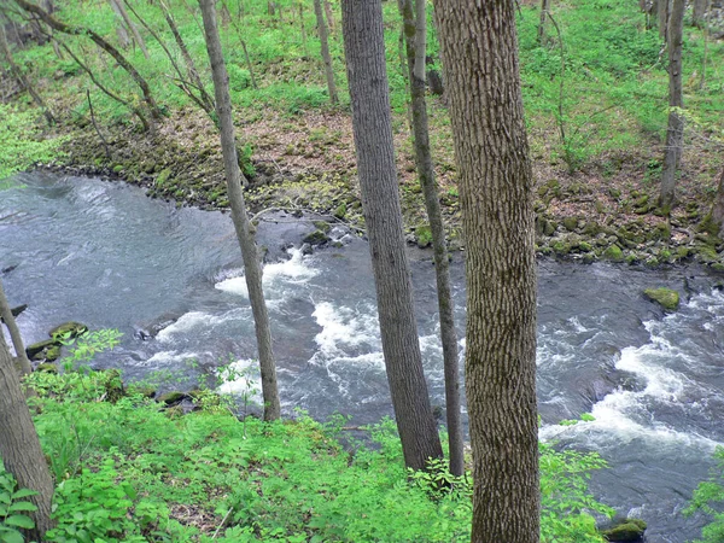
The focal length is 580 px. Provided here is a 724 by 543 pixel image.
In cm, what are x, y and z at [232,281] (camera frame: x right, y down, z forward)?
(-317, 25, 1412)

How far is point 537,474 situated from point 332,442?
4.55m

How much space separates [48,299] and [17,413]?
1108 centimetres

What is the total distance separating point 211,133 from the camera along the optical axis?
21.5 metres

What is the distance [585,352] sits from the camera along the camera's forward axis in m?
10.7

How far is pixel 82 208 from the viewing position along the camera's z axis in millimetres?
18750

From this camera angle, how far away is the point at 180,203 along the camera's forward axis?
1812 cm

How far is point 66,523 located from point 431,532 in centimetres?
267

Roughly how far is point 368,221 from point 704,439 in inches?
255

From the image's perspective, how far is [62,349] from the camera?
11570 millimetres

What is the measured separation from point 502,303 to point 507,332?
0.19 metres

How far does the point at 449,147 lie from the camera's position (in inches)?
710

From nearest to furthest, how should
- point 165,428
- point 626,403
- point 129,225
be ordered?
point 165,428, point 626,403, point 129,225

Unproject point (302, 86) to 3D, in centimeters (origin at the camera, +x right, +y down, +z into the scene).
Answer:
(-248, -768, 2392)

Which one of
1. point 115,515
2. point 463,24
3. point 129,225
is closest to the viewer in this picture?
point 463,24

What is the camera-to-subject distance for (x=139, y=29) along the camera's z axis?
1128 inches

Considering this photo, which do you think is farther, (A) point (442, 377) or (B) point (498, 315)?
(A) point (442, 377)

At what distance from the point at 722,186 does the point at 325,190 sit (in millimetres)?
10068

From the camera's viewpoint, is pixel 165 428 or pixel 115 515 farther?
pixel 165 428

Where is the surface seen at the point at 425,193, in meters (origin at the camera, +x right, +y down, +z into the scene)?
(0.65, -0.79, 5.88)

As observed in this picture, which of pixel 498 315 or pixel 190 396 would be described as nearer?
pixel 498 315

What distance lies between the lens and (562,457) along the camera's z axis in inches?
218

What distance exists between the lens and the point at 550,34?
23.1 metres
